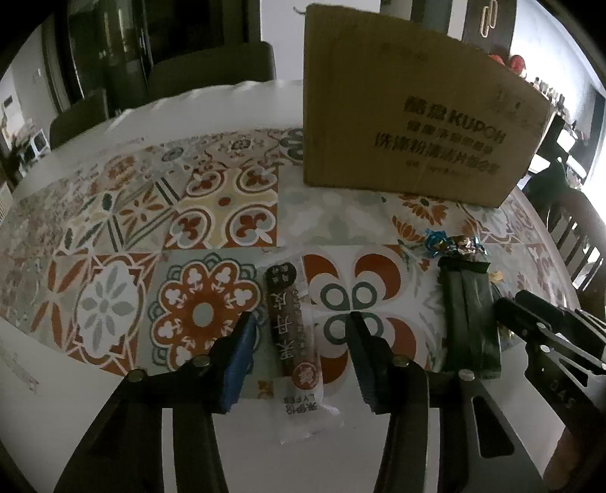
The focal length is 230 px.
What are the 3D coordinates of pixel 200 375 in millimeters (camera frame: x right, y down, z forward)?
(-34, 40, 66)

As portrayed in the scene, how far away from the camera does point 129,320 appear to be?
0.413ft

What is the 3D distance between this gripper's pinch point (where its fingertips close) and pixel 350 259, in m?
0.06

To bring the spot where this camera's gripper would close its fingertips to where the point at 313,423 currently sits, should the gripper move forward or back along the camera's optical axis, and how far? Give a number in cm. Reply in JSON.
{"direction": "back", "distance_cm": 3.4}

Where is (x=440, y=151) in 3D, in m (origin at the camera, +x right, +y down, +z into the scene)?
(0.113, -0.086, 0.149)

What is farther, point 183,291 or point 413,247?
point 413,247

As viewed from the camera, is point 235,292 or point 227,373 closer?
point 227,373

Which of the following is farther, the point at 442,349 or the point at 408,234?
the point at 408,234

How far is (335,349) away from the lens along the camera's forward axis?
124 mm

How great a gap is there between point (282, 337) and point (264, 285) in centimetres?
4.0

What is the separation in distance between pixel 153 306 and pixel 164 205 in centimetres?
10.2

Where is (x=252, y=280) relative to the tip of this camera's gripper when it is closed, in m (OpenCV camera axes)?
(-0.031, -0.020, 0.017)

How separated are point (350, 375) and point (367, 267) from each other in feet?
0.24

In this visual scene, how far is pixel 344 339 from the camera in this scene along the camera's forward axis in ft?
0.41

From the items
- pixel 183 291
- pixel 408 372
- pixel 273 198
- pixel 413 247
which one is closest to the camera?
pixel 408 372

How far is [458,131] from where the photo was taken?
129 millimetres

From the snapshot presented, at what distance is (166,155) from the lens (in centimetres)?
24.0

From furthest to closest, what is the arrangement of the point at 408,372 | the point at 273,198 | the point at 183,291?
the point at 273,198, the point at 183,291, the point at 408,372

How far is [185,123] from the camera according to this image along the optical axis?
0.30 metres

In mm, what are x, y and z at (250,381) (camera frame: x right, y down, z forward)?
(-27, 67, 112)

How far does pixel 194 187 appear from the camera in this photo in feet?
0.65

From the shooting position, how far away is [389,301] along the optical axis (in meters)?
0.14

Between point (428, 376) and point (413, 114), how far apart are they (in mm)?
158

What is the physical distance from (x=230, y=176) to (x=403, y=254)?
0.17 meters

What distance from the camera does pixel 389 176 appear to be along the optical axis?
0.18 meters

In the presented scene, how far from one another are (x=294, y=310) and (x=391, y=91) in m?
0.15

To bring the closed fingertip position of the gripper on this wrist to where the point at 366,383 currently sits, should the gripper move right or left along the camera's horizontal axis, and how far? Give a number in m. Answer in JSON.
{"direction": "right", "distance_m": 0.025}
